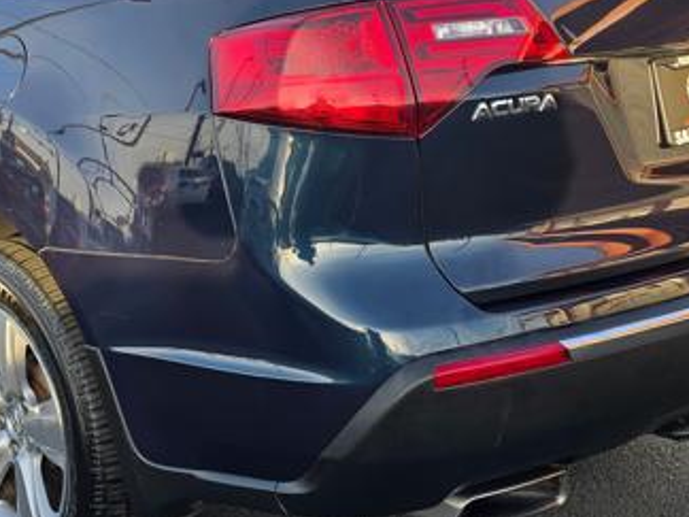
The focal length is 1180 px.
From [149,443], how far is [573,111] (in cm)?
105

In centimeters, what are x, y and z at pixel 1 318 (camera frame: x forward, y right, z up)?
(270, -79, -14)

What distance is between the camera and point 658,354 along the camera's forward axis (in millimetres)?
2339

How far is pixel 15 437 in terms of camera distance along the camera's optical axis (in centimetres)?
284

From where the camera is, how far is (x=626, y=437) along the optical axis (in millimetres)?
2454

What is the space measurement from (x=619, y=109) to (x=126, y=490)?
1272 millimetres

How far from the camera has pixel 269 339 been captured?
7.04 feet

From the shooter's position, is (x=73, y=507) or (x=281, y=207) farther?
(x=73, y=507)

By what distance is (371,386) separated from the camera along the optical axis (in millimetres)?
2095

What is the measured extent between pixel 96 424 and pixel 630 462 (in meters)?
1.79

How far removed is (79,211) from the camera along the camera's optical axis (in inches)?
93.5

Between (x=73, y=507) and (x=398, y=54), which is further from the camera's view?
(x=73, y=507)

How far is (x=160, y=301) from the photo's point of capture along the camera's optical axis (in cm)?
226

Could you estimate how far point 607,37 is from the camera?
2345 mm

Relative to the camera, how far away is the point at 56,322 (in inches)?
97.2

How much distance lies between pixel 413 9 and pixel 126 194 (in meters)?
0.66

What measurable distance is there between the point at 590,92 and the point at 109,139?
0.94 m

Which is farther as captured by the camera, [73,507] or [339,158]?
[73,507]

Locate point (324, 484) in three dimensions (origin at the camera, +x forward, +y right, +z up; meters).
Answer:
(2.21, -0.04, -0.41)

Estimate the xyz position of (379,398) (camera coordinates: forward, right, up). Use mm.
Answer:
(2097, 59, -241)

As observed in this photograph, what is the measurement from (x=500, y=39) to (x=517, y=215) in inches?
13.0
